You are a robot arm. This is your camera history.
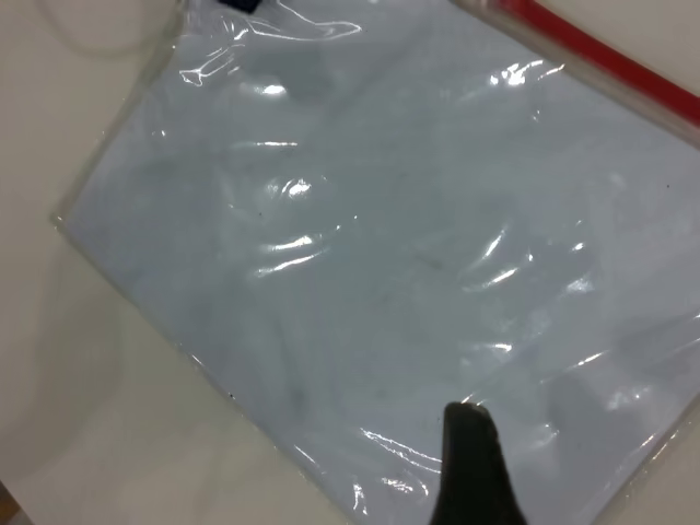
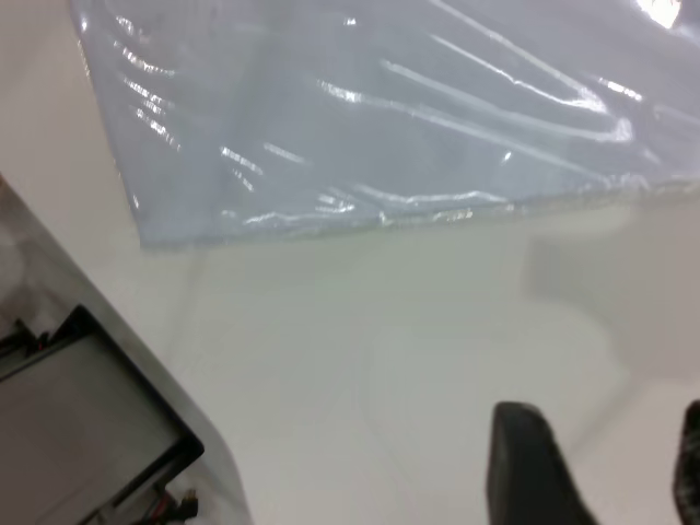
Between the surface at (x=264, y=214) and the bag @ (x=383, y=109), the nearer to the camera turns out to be the bag @ (x=383, y=109).
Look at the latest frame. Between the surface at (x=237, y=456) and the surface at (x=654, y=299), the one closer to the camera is the surface at (x=654, y=299).
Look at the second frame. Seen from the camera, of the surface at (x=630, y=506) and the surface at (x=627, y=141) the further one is the surface at (x=630, y=506).
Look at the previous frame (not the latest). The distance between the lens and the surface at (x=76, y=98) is 38.6 cm.
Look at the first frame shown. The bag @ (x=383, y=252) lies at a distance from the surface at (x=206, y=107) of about 12.7 cm.
